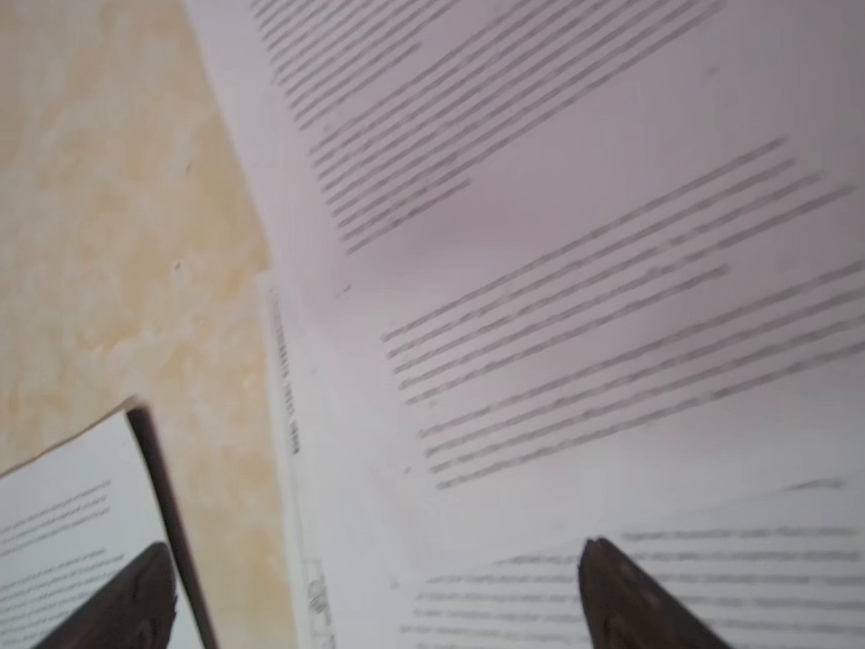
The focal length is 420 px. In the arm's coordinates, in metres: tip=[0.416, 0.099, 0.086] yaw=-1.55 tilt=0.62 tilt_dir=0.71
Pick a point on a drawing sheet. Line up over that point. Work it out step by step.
Drawing sheet: pixel (824, 572)
Going straight down, the gripper lands at: (452, 462)
Error right in the picture ≈ 0.110 m
Error up in the picture ≈ -0.017 m
Picture right, in the arm's axes = (cos(yaw), sin(yaw)) = (cos(-1.55), sin(-1.55)) = (0.021, -1.000)
Picture up, in the arm's axes = (-sin(yaw), cos(yaw)) = (1.000, 0.021)
Move = error right × picture right + error up × picture up = 0.110 × (0.021, -1.000) + (-0.017) × (1.000, 0.021) = (-0.015, -0.110) m
New position = tip + move = (0.416, 0.099) + (-0.015, -0.110) = (0.401, -0.011) m
Distance to move = √((-0.015)² + (-0.110)²) = 0.111 m
Already lined up (within 0.02 m)? 0.111 ≥ 0.02, so no
